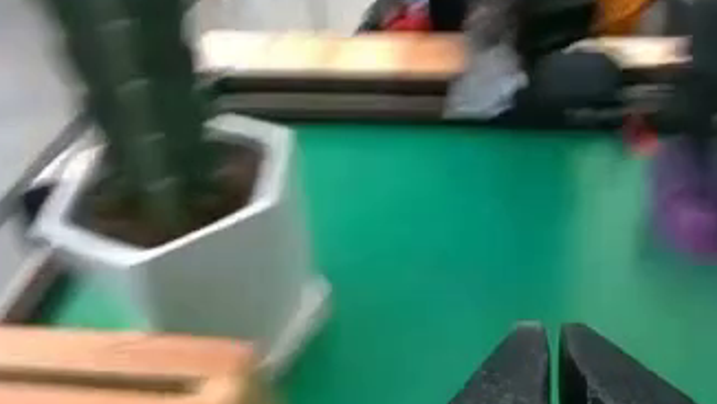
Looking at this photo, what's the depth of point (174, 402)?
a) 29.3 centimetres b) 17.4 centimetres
a
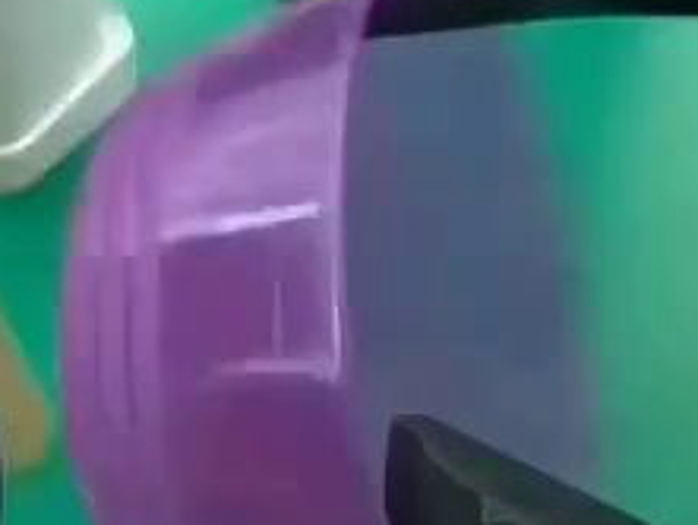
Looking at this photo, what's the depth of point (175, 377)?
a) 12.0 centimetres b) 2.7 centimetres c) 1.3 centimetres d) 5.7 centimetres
a
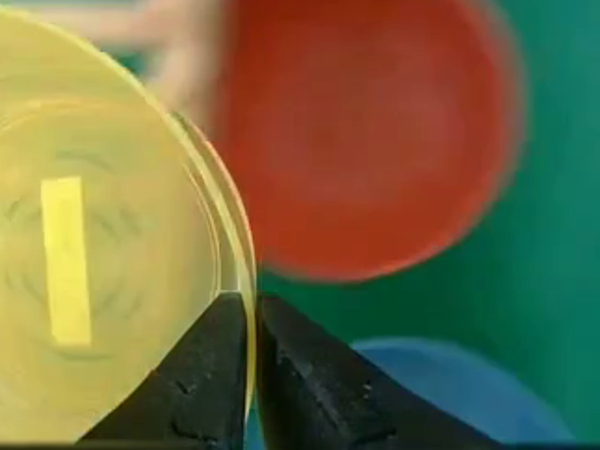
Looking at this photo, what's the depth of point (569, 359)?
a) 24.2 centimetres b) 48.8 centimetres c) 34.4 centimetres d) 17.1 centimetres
c
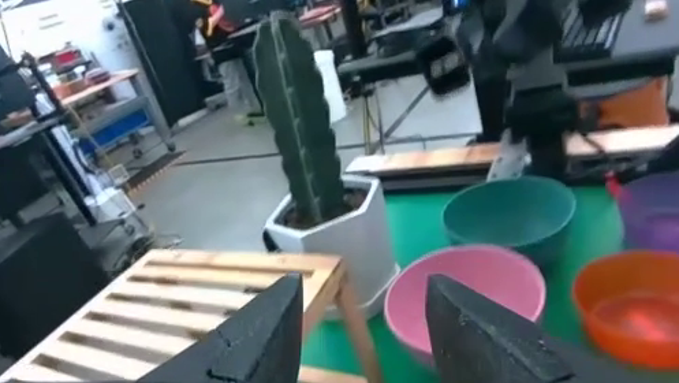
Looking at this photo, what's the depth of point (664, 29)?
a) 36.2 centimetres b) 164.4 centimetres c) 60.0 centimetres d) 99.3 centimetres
d
